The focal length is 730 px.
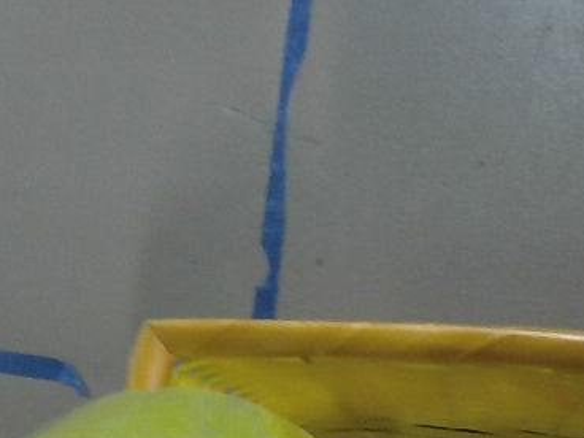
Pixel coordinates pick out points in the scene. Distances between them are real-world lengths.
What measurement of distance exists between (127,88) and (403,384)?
18.7 centimetres

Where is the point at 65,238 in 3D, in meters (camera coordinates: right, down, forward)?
(-0.101, 0.009, 0.331)

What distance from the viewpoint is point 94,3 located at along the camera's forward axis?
1.141ft

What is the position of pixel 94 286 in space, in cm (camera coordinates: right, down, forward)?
(-8.7, 3.0, 32.3)

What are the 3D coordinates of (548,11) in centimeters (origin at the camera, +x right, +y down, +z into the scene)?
(10.0, -8.1, 29.2)

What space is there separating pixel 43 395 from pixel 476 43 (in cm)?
23.6

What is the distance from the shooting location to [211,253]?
312 millimetres

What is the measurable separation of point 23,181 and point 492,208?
21.0 centimetres

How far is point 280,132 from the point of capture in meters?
0.31

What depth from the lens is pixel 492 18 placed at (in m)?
0.30

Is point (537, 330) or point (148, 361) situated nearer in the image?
point (537, 330)

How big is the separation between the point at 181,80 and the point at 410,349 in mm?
173

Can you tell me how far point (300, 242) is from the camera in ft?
0.99

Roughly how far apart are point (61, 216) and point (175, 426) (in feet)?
0.77

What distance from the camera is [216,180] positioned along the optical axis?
317 millimetres

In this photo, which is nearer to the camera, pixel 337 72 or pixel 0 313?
pixel 337 72

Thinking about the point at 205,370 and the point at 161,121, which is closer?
the point at 205,370

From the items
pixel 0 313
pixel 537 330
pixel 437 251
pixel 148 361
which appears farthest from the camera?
pixel 0 313

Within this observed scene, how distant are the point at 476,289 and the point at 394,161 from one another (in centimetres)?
6.1

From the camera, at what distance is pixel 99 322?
0.32 m

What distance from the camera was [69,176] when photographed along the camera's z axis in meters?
0.34

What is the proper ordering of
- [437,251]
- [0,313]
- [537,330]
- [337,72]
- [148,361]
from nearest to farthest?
[537,330] < [148,361] < [437,251] < [337,72] < [0,313]

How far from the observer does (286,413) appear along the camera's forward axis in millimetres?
267
